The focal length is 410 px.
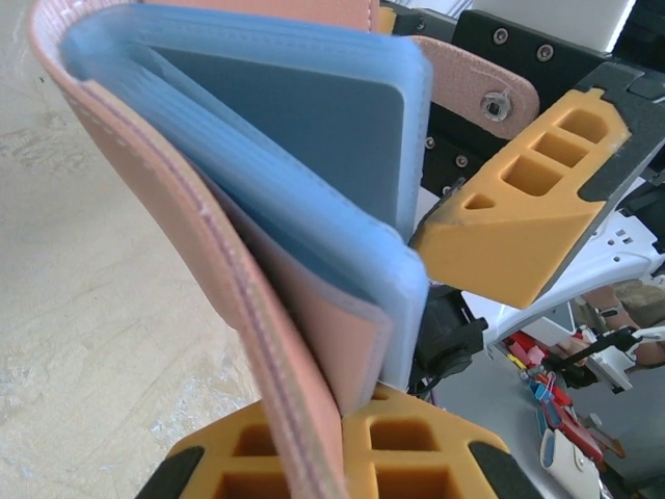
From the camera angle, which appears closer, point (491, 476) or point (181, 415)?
point (491, 476)

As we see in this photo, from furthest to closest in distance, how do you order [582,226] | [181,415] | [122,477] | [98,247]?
[98,247], [181,415], [122,477], [582,226]

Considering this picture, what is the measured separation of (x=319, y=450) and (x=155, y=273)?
1.231 feet

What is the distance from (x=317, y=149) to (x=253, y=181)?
0.016 meters

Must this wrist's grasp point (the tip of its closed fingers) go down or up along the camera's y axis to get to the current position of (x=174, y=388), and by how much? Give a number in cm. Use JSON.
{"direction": "down", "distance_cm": 8.2}

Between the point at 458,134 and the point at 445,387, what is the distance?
530 mm

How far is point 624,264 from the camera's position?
405 mm

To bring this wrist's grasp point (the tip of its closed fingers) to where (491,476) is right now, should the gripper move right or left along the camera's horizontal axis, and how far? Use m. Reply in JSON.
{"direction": "right", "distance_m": 0.021}

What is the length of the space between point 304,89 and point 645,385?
8.908 ft

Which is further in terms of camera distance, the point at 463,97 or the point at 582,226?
the point at 463,97

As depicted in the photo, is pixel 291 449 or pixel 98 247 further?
pixel 98 247

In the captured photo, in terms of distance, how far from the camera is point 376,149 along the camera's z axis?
6.7cm

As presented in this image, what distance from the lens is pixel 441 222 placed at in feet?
0.286

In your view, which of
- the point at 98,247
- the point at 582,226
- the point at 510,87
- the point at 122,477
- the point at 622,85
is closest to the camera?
the point at 582,226

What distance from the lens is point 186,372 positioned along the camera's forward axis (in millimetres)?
346

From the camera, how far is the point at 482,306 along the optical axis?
16.59 inches

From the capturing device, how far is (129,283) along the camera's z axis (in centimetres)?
36.3

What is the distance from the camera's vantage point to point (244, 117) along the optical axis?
6.6cm

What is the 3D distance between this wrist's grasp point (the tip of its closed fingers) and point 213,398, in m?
0.289

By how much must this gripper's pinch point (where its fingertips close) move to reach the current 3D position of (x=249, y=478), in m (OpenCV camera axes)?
(-0.012, 0.000, -0.035)

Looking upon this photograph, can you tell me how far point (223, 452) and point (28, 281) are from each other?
0.326m

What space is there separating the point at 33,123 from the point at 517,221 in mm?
478

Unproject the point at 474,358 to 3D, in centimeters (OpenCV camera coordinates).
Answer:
(26.4, 20.1, 73.0)

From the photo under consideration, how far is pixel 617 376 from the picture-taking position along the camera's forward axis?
117.1 centimetres

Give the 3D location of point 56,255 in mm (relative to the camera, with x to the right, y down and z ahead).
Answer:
(-227, 7, 335)

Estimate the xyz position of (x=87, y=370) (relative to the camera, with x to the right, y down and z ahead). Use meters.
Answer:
(-0.177, 0.091, 0.295)

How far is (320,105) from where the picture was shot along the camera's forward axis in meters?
0.064
